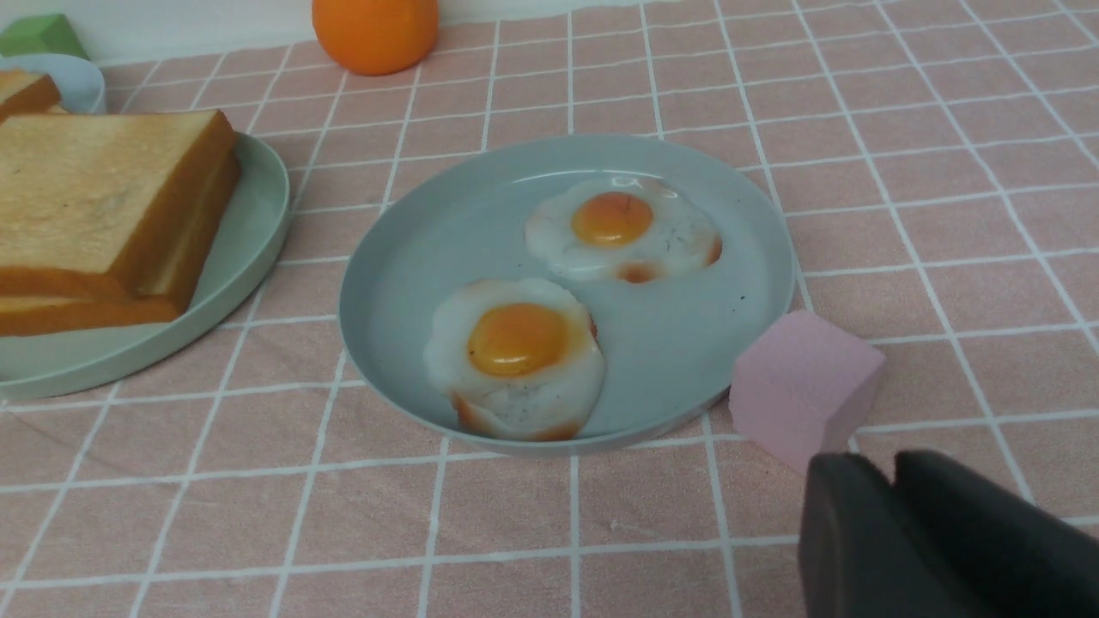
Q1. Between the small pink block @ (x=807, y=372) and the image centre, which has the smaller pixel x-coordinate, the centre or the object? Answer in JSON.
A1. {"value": "the centre"}

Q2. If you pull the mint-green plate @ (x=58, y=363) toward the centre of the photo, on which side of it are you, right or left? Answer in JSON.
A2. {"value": "right"}

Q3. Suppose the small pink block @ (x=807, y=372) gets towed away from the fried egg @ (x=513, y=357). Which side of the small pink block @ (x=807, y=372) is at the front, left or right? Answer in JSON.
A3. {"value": "right"}

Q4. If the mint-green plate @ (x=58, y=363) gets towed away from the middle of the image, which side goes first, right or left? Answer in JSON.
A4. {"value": "left"}

